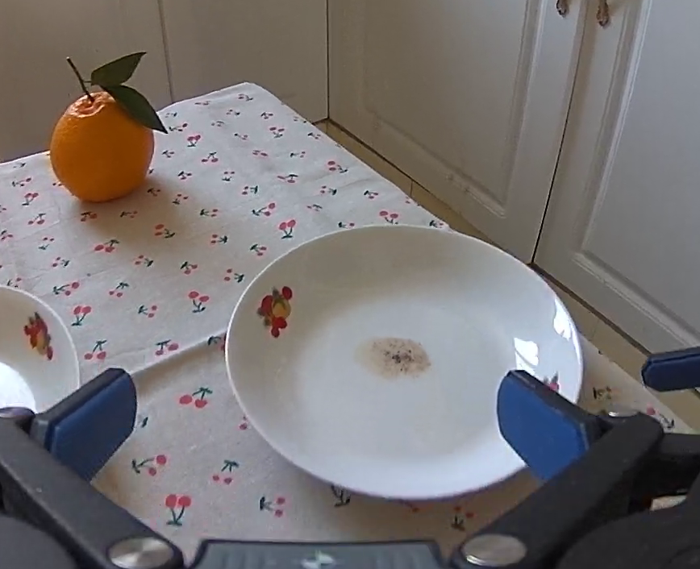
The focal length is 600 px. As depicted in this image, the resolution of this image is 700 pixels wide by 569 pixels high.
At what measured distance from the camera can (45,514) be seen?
2.57 inches

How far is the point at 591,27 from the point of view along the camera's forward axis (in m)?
0.735

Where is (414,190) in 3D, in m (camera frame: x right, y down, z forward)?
(0.138, -0.198, 1.260)

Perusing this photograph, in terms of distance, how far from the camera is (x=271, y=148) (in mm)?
498

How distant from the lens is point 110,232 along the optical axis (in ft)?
1.343

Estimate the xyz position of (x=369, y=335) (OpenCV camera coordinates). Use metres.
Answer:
(0.011, 0.029, 0.343)

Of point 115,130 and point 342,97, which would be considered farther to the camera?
point 342,97

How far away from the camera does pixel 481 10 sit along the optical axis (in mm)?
879

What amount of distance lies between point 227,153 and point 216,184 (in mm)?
46

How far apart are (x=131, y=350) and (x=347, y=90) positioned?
110.7 cm

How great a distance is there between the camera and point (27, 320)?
1.018 feet

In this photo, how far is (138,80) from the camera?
1.078 metres

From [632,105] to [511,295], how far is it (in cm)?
55.7

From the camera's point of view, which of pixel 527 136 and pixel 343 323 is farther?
pixel 527 136

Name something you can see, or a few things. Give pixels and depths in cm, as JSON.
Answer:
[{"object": "plate", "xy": [406, 363], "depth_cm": 32.5}]

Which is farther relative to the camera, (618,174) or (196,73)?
(196,73)

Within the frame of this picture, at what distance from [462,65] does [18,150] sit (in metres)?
0.841

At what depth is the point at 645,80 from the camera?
705mm
